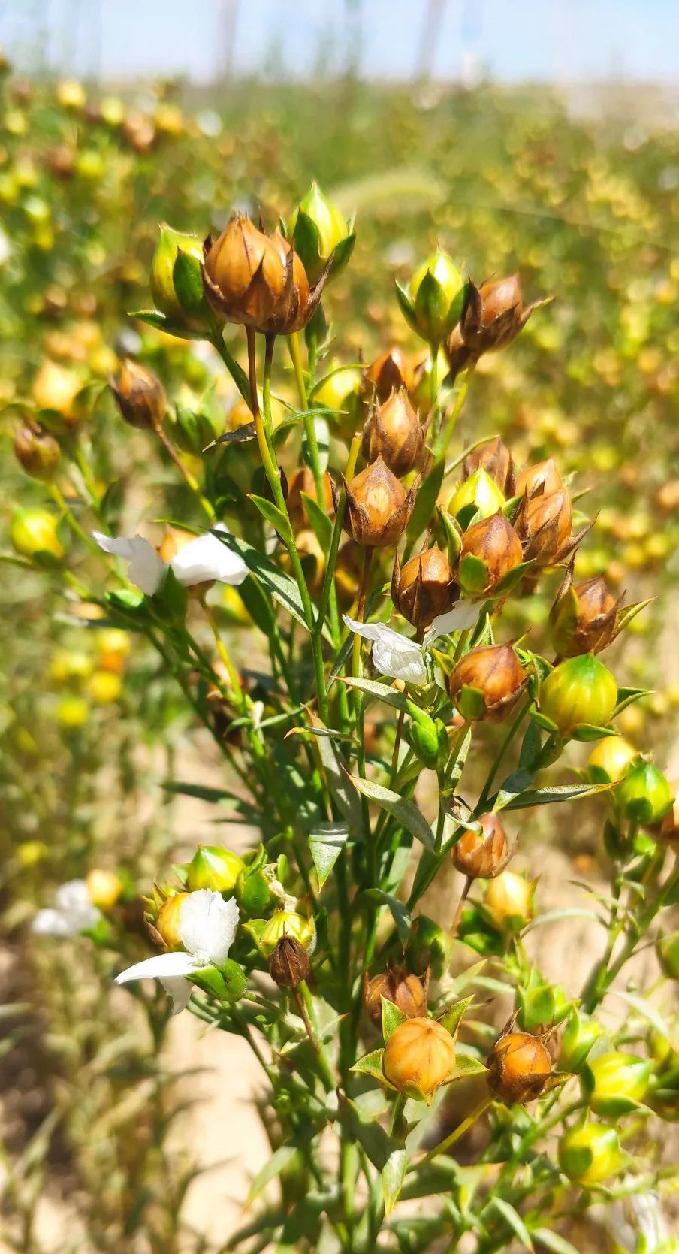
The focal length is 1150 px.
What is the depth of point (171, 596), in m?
0.101
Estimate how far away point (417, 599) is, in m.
0.085
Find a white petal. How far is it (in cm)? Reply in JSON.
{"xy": [392, 651], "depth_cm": 8.2}
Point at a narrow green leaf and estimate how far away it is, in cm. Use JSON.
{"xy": [396, 809], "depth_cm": 8.6}
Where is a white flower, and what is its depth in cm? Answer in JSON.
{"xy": [182, 563], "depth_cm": 9.6}
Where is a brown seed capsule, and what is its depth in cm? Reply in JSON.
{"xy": [258, 280], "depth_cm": 8.1}
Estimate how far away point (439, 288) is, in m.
0.101
